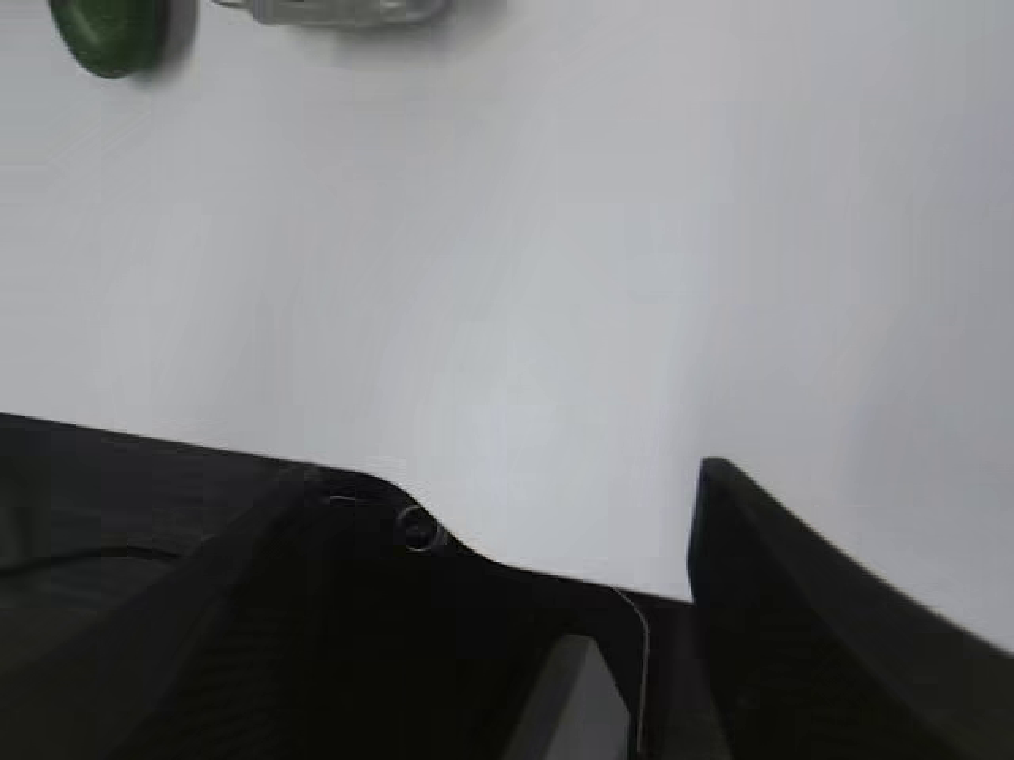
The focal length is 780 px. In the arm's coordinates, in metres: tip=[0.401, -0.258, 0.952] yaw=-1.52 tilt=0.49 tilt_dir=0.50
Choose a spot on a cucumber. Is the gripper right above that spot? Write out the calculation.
Cucumber: at (110, 32)
Where the gripper would land: (600, 424)
Gap right in the image ≈ -0.194 m
Gap up in the image ≈ 0.157 m
Image right, in the arm's axes = (cos(yaw), sin(yaw)) = (cos(-1.52), sin(-1.52)) = (0.051, -0.999)
Image up, in the arm's axes = (-sin(yaw), cos(yaw)) = (0.999, 0.051)
Move = gap right × image right + gap up × image up = -0.194 × (0.051, -0.999) + 0.157 × (0.999, 0.051) = (0.147, 0.202) m
Goal = tip + move = (0.401, -0.258) + (0.147, 0.202) = (0.548, -0.056) m
Distance to move = √(0.147² + 0.202²) = 0.250 m
Lined up (within 0.02 m)? 0.250 ≥ 0.02, so no
